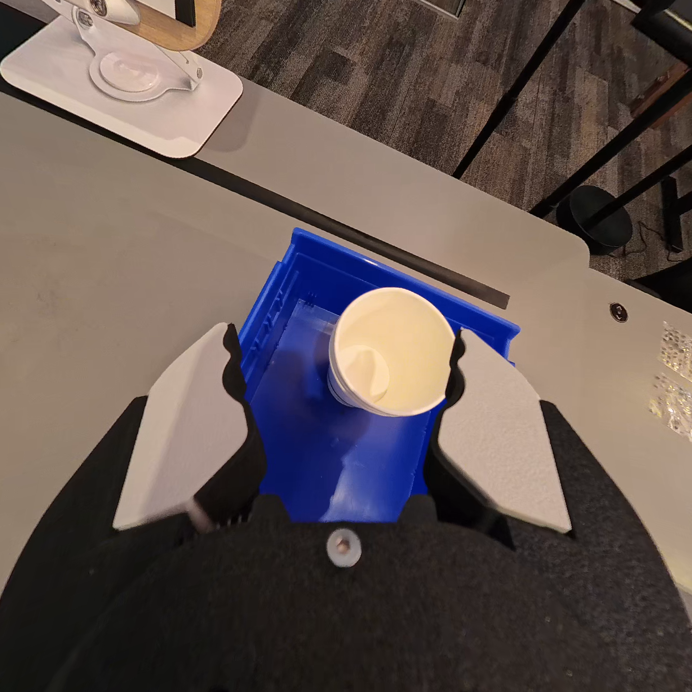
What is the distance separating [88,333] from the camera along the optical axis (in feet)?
0.906

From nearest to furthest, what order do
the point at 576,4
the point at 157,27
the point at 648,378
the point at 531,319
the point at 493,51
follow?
the point at 157,27, the point at 531,319, the point at 648,378, the point at 576,4, the point at 493,51

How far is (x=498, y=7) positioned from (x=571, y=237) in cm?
276.0

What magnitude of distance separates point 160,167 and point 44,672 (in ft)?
1.403

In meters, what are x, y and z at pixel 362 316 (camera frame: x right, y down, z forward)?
(0.013, -0.022, 0.224)

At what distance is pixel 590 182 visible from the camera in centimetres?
165.6

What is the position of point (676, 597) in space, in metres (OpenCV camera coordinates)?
(0.054, 0.041, 0.047)

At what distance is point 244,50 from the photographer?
1.392 m

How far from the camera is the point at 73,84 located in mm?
338

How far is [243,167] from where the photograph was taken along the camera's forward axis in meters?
0.361

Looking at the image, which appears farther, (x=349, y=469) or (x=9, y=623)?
(x=349, y=469)

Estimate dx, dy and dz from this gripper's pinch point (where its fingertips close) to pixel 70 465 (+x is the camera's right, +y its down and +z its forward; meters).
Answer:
(-0.233, 0.111, 0.104)

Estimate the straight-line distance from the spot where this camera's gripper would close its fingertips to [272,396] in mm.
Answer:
177

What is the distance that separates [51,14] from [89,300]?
394mm

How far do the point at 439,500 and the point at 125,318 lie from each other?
1.078ft

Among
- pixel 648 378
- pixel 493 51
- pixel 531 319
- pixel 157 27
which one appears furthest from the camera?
pixel 493 51

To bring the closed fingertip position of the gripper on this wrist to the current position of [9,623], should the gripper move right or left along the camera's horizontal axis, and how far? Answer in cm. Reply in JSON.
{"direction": "left", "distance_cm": 4.9}

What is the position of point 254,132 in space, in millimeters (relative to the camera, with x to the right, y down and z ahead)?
(-119, -278, 379)

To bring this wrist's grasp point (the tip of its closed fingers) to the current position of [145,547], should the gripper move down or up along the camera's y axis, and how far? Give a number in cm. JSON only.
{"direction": "down", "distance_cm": 4.6}

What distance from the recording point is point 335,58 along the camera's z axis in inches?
59.44

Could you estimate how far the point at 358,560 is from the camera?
0.048 meters

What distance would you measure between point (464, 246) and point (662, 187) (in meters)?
2.401

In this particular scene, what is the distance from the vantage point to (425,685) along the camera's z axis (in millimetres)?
36

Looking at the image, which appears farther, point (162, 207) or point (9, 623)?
point (162, 207)

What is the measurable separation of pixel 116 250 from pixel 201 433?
0.329m

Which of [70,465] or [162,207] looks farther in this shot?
[162,207]

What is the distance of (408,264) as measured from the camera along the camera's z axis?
37.4 cm
